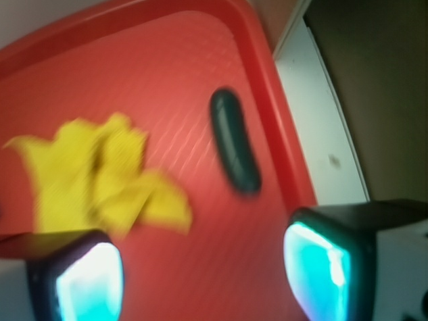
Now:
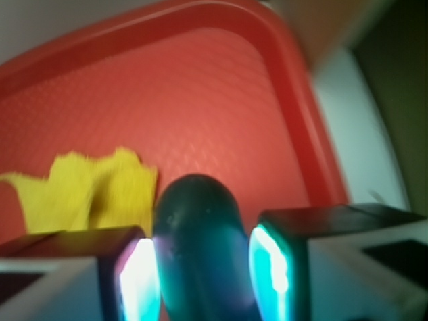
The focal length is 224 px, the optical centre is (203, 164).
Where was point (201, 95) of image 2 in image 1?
[182, 70]
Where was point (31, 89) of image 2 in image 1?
[35, 66]
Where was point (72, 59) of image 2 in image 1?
[70, 39]
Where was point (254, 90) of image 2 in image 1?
[227, 65]
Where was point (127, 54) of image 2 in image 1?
[118, 34]
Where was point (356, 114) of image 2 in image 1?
[315, 86]
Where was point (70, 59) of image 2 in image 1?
[69, 39]
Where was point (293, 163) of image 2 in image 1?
[259, 127]
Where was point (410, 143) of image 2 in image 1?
[358, 110]
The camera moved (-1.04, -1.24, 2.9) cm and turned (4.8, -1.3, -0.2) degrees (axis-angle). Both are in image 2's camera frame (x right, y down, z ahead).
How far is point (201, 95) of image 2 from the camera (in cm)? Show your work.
In image 1: (182, 70)
Lens distortion: small
With the camera's turn undone = (182, 70) rotated by (-4.8, 1.3, 0.2) degrees = (188, 91)
Shift in x = 188 - 201 = -13 px
Pixels from centre = 188 - 203 = -15 px
Depth = (focal length * move right - pixels from centre * move ahead) / shift = (224 * (-1.04) - (-15) * 2.9) / (-13) = (-232.96 - (-43.5)) / (-13) = -189.46 / (-13) = 14.6 cm
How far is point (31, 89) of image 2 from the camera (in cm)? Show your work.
In image 1: (35, 66)
Lens distortion: too large to triangulate
Depth by eye ≈ 14.7 cm
